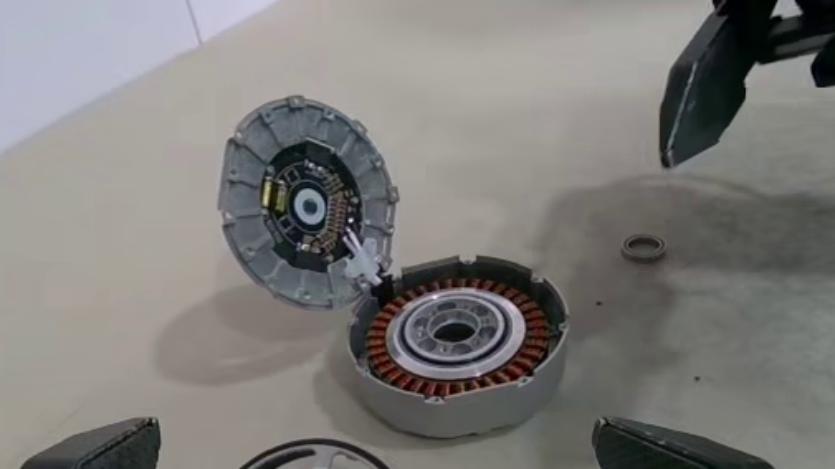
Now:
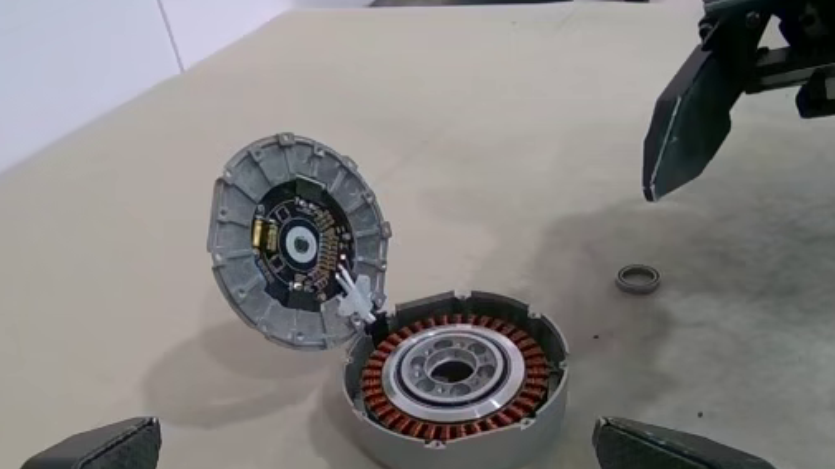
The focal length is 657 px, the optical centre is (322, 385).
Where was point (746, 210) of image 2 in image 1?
[756, 182]
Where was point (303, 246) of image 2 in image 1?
[312, 208]
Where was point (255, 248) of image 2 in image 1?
[264, 208]
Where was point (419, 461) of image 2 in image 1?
[419, 417]
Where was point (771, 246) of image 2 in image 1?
[778, 218]
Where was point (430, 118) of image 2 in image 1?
[445, 90]
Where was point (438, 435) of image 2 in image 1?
[438, 391]
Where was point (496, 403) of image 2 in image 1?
[496, 362]
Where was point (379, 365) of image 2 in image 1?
[384, 326]
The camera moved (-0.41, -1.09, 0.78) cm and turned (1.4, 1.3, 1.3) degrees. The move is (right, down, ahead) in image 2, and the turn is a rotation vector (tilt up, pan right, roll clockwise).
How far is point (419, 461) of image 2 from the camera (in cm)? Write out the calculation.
Match in image 1: (419, 417)
Lens distortion: small
Without the rotation = (419, 417) rotated by (-1.4, -1.3, -1.3) degrees = (405, 431)
Shift in y = 431 − 461 = -30 px
Pixels from centre = 431 − 385 = 46 px
Depth = (focal length × move down − pixels from centre × move ahead) / shift = (657 × (-1.09) − 46 × 0.78) / (-30) = (-716.13 − 35.88) / (-30) = -752.01 / (-30) = 25.1 cm
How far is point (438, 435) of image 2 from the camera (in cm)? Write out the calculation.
Match in image 1: (438, 391)
Lens distortion: small
Without the rotation = (438, 391) rotated by (-1.4, -1.3, -1.3) degrees = (423, 405)
Shift in y = 405 − 435 = -30 px
Pixels from centre = 405 − 385 = 20 px
Depth = (focal length × move down − pixels from centre × move ahead) / shift = (657 × (-1.09) − 20 × 0.78) / (-30) = (-716.13 − 15.6) / (-30) = -731.73 / (-30) = 24.4 cm
